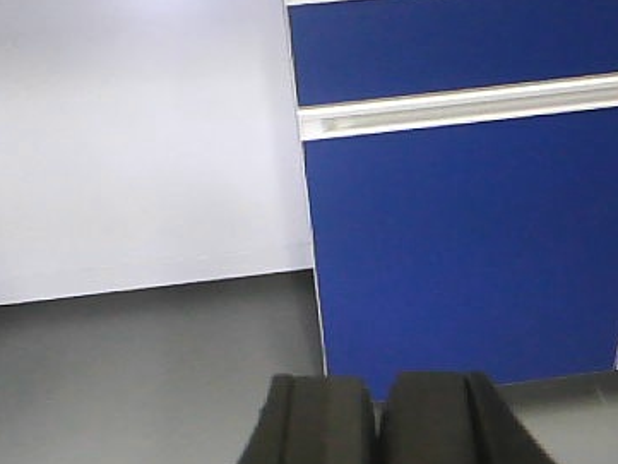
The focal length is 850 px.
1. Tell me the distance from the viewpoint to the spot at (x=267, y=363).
1.326 m
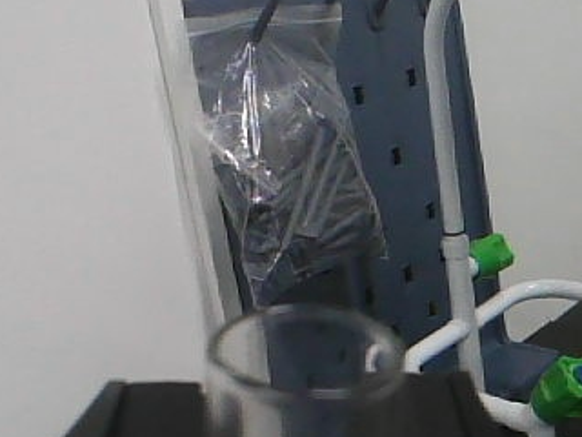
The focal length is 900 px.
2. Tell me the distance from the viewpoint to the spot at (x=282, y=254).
0.823 m
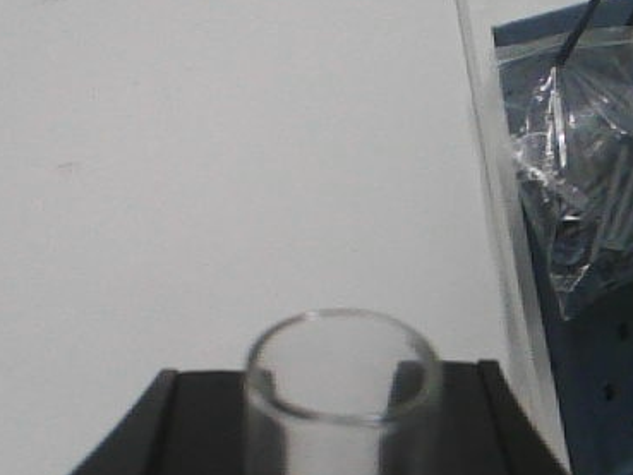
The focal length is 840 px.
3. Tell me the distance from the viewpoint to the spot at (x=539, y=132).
0.841 m
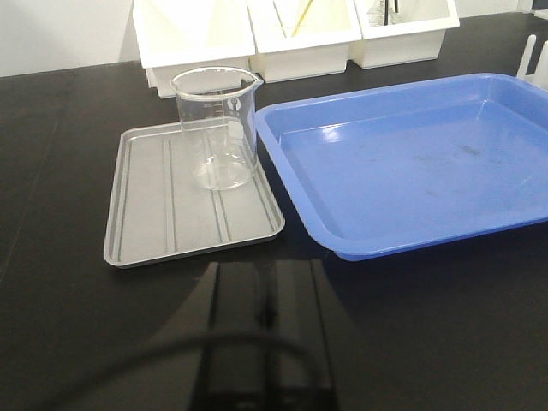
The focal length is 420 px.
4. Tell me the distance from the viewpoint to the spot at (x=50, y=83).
0.690 m
